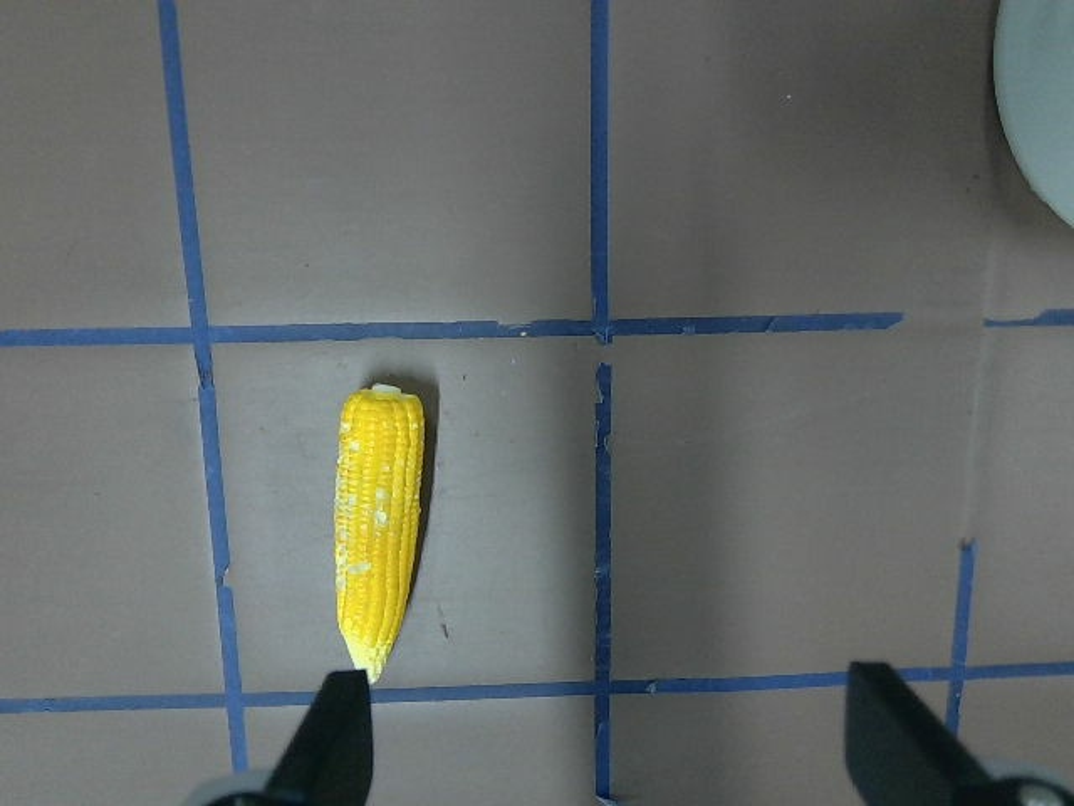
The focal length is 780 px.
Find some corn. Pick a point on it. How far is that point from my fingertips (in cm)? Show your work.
Where the fingertips would meet: pixel (601, 685), depth ~ 16.0 cm
Corn: pixel (381, 420), depth ~ 43.0 cm
Ahead = object depth - fingertip depth = 43.0 - 16.0 = 27.0 cm
Right of the fingertips ~ -10.1 cm
Down from the fingertips ~ -4.9 cm
Total distance = sqrt(ahead**2 + right**2 + down**2) = sqrt(27.0**2 + (-10.1)**2 + (-4.9)**2) = 29.2 cm
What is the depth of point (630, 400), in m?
0.479
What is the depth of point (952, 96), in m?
0.451
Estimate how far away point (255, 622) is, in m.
0.498
